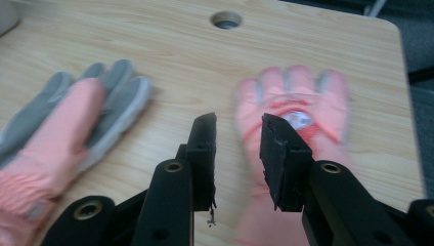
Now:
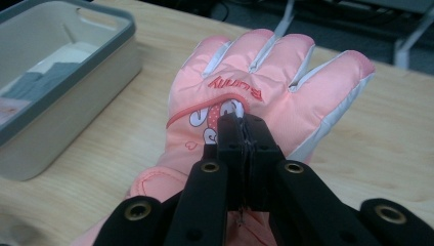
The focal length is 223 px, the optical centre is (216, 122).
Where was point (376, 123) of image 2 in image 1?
[273, 61]
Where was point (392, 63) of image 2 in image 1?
hidden
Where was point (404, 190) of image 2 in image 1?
hidden
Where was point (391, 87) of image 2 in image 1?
[301, 25]
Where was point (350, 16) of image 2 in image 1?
out of view
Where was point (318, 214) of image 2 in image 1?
on the gripper
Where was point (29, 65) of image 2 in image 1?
out of view
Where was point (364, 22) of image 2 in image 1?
out of view
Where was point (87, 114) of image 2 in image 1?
out of view
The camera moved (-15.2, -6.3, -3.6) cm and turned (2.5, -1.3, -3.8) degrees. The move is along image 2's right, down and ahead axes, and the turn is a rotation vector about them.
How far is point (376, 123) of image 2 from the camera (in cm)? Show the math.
Match in image 1: (273, 61)
Lens distortion: small
Corrected for the turn = (273, 61) rotated by (-2.5, 1.3, 3.8) degrees = (281, 75)
Parallax in x = 281 - 376 = -95 px
Pixels from centre = 281 - 216 = 65 px
Depth = (focal length × move right - pixels from centre × move ahead) / parallax = (223 × (-15.2) - 65 × (-3.6)) / (-95) = (-3389.6 - (-234)) / (-95) = -3155.6 / (-95) = 33.2 cm
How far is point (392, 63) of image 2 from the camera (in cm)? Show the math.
Match in image 1: hidden, so can't triangulate
Depth by eye ≈ 132.0 cm
